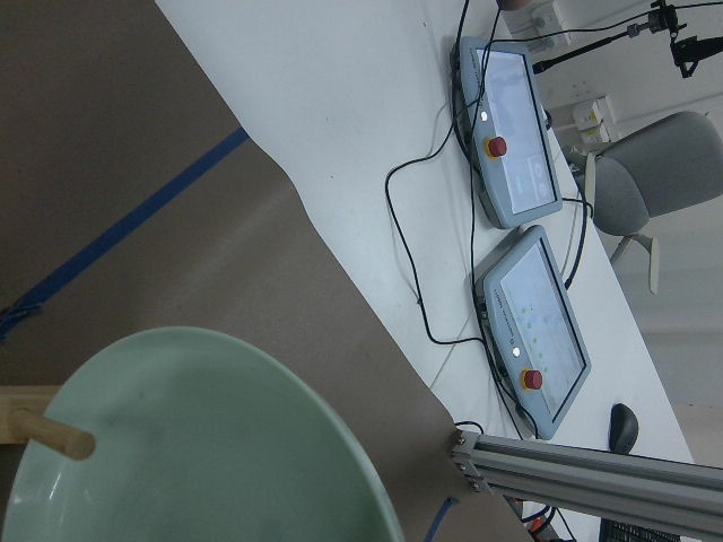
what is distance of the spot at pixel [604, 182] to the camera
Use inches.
approx. 62.3 in
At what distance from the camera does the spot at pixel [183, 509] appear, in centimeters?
approx. 20.8 cm
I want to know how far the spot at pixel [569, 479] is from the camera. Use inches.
approx. 17.6 in
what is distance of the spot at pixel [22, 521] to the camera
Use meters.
approx. 0.210 m
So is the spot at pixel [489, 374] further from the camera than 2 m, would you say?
no
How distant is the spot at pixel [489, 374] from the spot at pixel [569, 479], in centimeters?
approx. 34.4 cm
